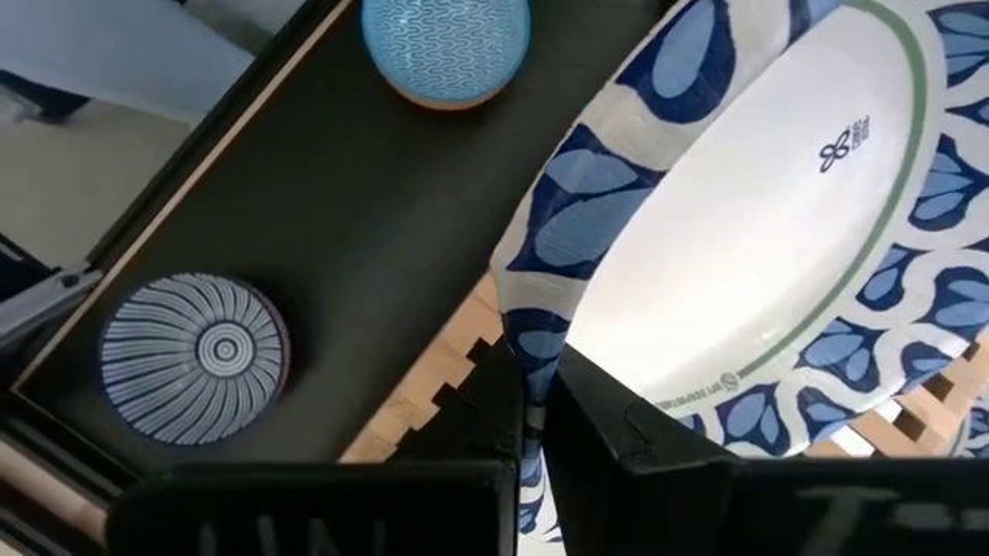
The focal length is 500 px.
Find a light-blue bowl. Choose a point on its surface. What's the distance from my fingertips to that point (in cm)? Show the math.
Where the fingertips would meet: pixel (541, 362), depth ≈ 10.9 cm
Light-blue bowl: pixel (448, 45), depth ≈ 38.8 cm
Forward = object depth − fingertip depth = 38.8 − 10.9 = 27.9 cm
Right of the fingertips ≈ -4.5 cm
Down from the fingertips ≈ -19.8 cm
Total distance = √(forward² + right² + down²) = √(27.9² + (-4.5)² + (-19.8)²) = 34.5 cm
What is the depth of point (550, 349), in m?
0.085
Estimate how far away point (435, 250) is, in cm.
40.3
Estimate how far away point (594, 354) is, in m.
0.141
